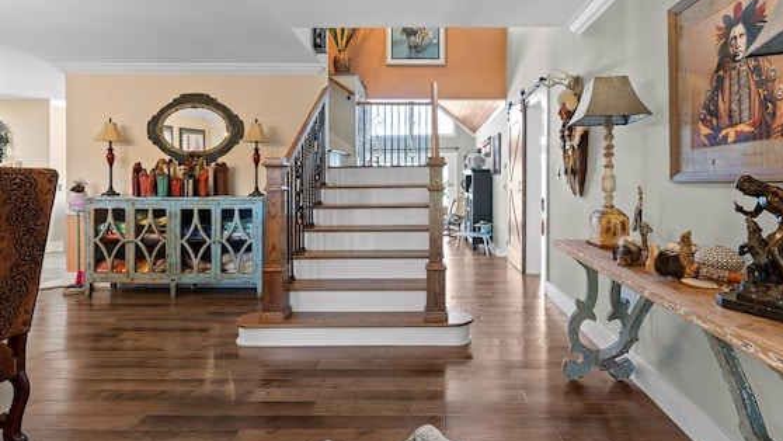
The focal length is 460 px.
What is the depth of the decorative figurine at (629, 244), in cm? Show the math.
Edge pixels: (642, 191), (617, 263)
Real size: about 31.5 cm
Apparent size = sqrt((642 - 617)^2 + (263 - 191)^2) = 76 px
Depth = focal length * real size / apparent size = 460 * 31.5 / 76 = 190.7 cm
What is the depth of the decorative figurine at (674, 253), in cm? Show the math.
Edge pixels: (645, 265), (697, 265)
Real size: about 18.5 cm
Apparent size = 697 - 645 = 52 px
Depth = focal length * real size / apparent size = 460 * 18.5 / 52 = 163.7 cm
